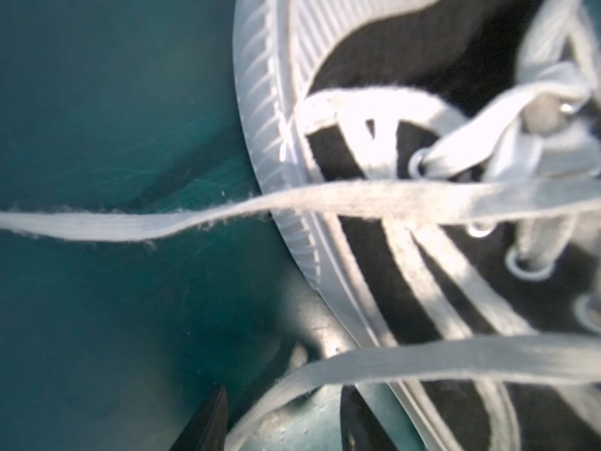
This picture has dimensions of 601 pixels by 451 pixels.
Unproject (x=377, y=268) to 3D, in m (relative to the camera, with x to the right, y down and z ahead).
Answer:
(0.019, 0.010, 0.063)

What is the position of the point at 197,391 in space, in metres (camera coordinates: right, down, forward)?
(-0.038, 0.058, 0.087)

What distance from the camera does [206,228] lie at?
0.09 meters

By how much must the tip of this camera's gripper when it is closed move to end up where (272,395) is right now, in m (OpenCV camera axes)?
(-0.003, 0.003, 0.003)

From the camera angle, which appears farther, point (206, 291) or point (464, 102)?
point (206, 291)

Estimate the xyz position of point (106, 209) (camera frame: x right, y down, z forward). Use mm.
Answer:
(-64, -5, 78)

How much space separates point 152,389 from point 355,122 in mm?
103

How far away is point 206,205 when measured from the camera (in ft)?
0.28

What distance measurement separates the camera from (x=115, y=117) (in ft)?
0.26

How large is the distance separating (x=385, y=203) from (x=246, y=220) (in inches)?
1.97

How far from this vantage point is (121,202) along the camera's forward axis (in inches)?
3.13

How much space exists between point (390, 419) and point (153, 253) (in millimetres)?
118

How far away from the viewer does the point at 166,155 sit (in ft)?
0.27

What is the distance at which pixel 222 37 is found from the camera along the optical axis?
0.285ft

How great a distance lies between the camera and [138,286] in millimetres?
81

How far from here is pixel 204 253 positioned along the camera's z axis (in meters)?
0.09

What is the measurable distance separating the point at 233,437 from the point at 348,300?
0.07 metres

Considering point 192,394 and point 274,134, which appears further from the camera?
point 192,394

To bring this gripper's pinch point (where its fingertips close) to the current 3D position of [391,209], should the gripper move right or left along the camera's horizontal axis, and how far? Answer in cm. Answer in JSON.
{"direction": "right", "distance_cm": 2.8}

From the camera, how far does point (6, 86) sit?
7.1 cm

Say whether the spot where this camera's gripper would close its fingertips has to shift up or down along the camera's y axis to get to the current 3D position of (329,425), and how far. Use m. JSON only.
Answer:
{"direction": "down", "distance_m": 0.020}

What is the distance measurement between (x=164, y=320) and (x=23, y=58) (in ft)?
0.28

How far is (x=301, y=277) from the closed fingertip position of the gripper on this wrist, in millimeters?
40

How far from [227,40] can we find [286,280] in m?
0.08

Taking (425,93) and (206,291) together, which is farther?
(206,291)
